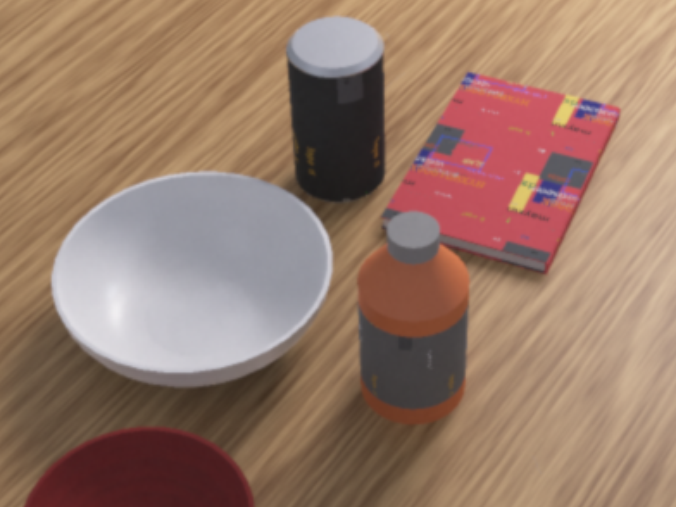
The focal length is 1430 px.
How far does the camera sit from the can @ 337,109? I need it in inches. Just the number.
Answer:
37.9
How far off is the book @ 506,169 from whoever took this picture? I need it in inches. Just the number.
Answer:
40.6
depth from camera for pixel 340,307
I need it in inches. Just the number.
Answer:
37.7
Now determine: pixel 97,269 or pixel 266,54, which is farther from the camera?
Answer:
pixel 266,54
